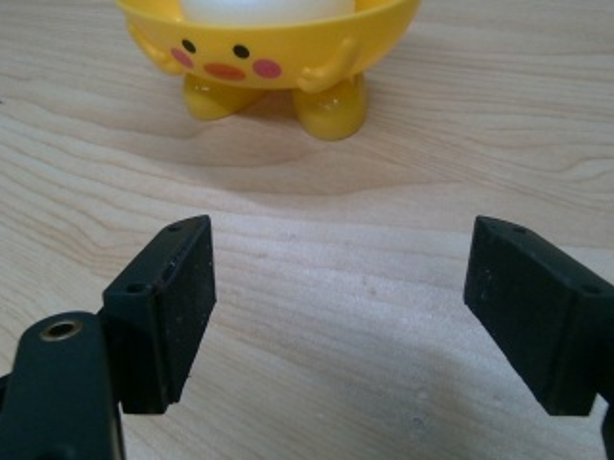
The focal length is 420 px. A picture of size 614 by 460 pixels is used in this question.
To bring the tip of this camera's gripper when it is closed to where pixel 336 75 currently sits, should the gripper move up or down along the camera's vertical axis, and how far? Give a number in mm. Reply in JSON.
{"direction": "up", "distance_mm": 60}

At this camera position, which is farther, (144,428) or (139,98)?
(139,98)

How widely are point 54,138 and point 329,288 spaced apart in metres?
0.163

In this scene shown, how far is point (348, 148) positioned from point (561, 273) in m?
0.113

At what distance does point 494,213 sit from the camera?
0.147m

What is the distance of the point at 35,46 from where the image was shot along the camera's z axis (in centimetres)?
26.2

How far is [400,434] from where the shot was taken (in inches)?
4.51

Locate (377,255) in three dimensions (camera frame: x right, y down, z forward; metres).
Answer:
(0.024, 0.009, 0.145)

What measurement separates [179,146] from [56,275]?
0.242 ft

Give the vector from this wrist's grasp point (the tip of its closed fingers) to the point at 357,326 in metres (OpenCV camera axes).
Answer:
(0.007, 0.024, 0.020)

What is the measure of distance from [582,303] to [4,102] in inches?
11.17

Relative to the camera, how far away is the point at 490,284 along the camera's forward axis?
9.3cm

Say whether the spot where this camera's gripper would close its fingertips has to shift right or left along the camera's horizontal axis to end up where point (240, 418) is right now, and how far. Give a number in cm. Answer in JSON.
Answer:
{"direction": "left", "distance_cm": 2.8}

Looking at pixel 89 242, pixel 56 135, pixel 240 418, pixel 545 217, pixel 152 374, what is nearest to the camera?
pixel 152 374

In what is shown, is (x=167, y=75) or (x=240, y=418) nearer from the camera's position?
(x=240, y=418)

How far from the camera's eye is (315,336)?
0.133m

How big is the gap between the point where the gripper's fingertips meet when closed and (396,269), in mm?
37

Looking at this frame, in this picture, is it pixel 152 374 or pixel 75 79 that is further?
pixel 75 79

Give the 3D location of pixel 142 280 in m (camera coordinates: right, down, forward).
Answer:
(-0.028, 0.009, 0.071)

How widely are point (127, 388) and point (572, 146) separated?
169 mm

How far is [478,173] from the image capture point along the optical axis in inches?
6.21

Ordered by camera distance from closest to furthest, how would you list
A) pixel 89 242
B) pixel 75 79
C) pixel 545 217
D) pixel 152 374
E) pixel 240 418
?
1. pixel 152 374
2. pixel 240 418
3. pixel 545 217
4. pixel 89 242
5. pixel 75 79

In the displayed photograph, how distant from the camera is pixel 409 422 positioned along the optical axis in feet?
0.380

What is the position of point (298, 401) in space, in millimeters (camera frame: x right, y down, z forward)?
(-3, 51, 123)

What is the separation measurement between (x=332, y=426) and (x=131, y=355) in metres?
0.070

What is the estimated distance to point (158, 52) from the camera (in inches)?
6.41

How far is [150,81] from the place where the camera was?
222mm
